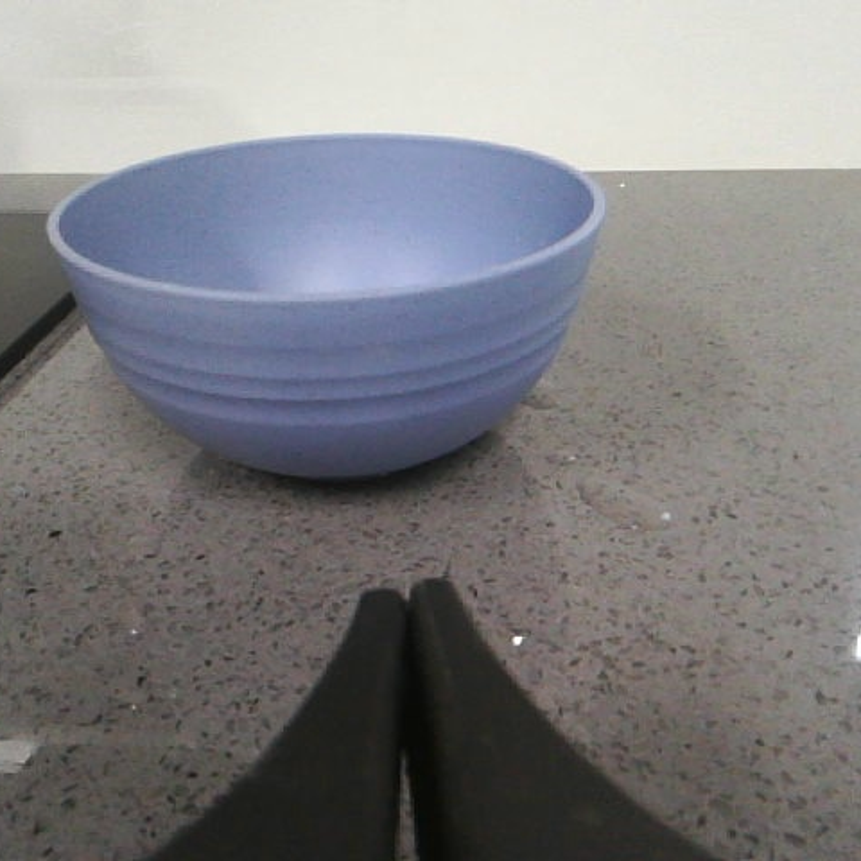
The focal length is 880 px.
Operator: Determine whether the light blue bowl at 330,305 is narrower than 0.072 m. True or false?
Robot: False
